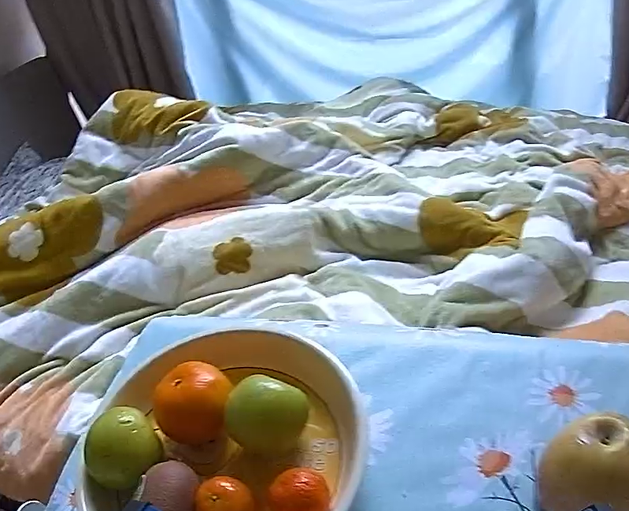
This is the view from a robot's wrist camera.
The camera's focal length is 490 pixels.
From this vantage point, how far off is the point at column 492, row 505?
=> 24.3cm
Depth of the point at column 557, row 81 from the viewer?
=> 130.0cm
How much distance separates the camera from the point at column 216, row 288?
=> 75.7cm
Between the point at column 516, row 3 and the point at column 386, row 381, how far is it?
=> 132.7cm
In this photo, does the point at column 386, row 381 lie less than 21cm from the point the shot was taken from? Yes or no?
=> no
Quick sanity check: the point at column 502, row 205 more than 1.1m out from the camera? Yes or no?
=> no
